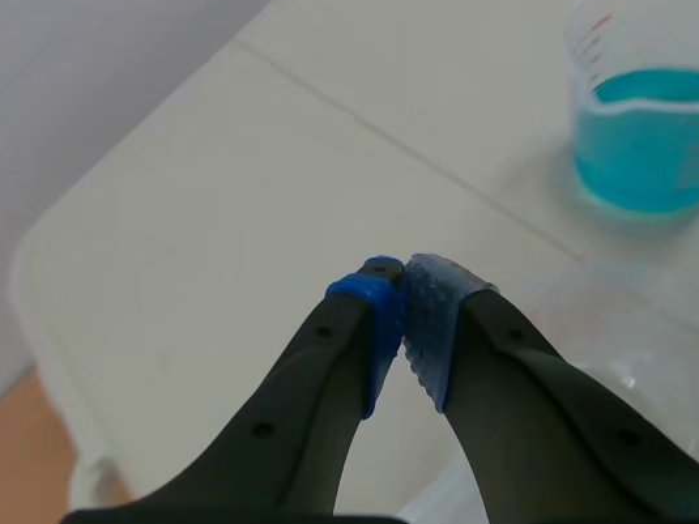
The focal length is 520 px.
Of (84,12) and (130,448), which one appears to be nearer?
(130,448)

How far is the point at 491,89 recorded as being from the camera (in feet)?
1.08

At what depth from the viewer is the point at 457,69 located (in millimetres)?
348

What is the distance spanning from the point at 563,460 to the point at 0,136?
0.58 metres

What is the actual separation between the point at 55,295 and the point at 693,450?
40.3 cm

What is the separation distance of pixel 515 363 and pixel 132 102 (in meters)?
0.57

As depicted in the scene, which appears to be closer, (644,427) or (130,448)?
(644,427)

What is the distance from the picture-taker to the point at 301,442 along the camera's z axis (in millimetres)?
68

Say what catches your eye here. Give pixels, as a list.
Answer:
- blue beaker (661, 102)
- empty beaker (642, 369)

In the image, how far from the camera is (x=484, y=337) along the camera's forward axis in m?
0.09

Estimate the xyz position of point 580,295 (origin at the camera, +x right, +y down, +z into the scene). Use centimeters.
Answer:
(11.5, 1.7, 25.3)

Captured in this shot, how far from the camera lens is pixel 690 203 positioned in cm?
25.1

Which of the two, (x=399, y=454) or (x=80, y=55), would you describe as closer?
(x=399, y=454)

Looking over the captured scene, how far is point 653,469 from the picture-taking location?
0.06 metres

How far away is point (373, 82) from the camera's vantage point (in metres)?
0.37

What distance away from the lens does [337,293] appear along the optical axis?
11.1 centimetres

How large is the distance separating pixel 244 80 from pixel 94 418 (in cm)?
27.8

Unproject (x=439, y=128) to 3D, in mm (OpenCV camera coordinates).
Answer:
(58, -86, 331)
